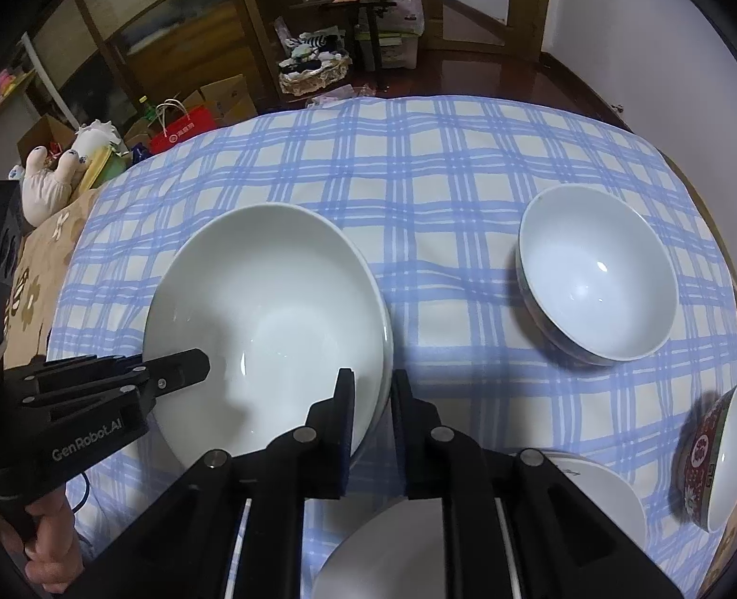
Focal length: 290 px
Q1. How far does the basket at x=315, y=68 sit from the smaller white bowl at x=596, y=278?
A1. 113.2 centimetres.

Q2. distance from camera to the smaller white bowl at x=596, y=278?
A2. 15.6 centimetres.

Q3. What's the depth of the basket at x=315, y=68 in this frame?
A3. 82.8 centimetres.

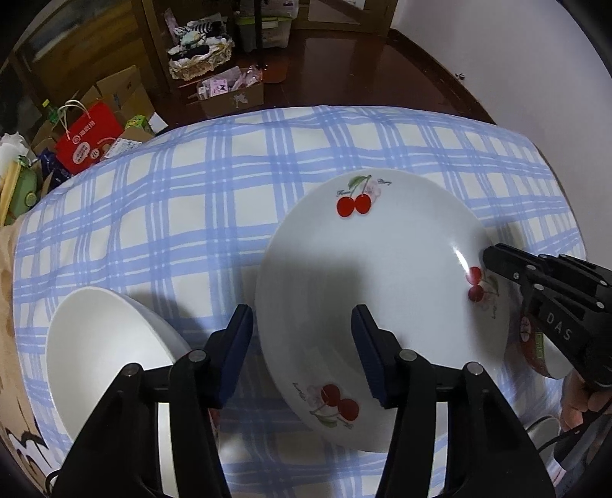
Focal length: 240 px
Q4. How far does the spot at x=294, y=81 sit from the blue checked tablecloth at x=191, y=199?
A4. 99.8 centimetres.

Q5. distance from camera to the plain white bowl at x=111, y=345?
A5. 11.1 centimetres.

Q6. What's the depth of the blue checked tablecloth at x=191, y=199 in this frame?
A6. 15.5 centimetres.

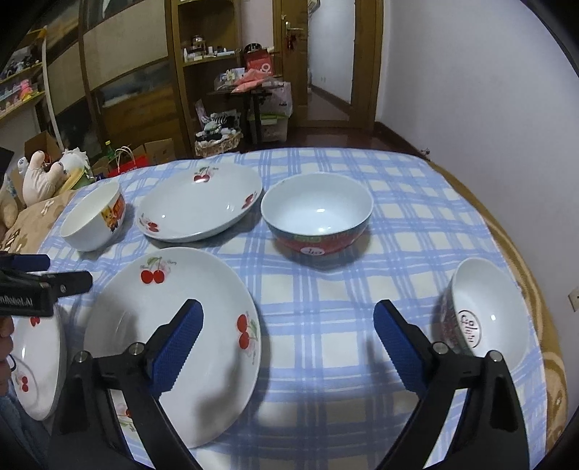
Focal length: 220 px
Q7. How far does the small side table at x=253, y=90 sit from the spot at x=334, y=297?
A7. 116.2 centimetres.

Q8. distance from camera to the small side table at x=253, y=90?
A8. 97.3 centimetres.

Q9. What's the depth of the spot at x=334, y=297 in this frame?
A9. 19.1 centimetres.

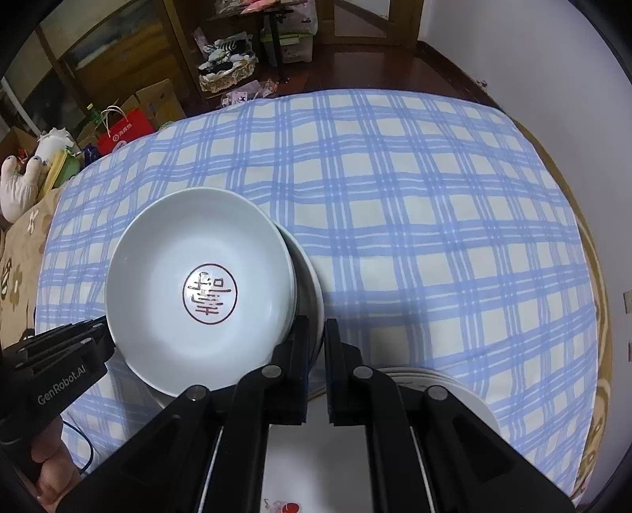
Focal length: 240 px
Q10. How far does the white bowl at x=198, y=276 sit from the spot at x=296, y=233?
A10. 8.9 centimetres.

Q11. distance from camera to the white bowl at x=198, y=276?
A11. 14.9 centimetres.

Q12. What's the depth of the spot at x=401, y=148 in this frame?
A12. 23.2 centimetres.

